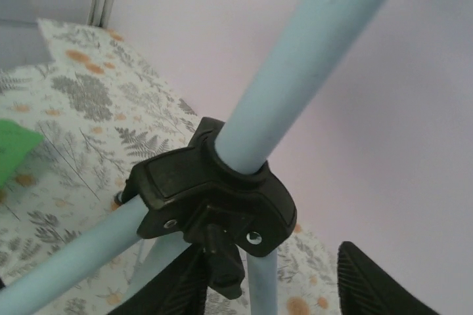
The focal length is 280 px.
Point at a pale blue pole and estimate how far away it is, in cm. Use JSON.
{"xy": [327, 23], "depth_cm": 6.6}
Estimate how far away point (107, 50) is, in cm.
61.7
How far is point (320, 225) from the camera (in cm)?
54.4
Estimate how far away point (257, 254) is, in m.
0.106
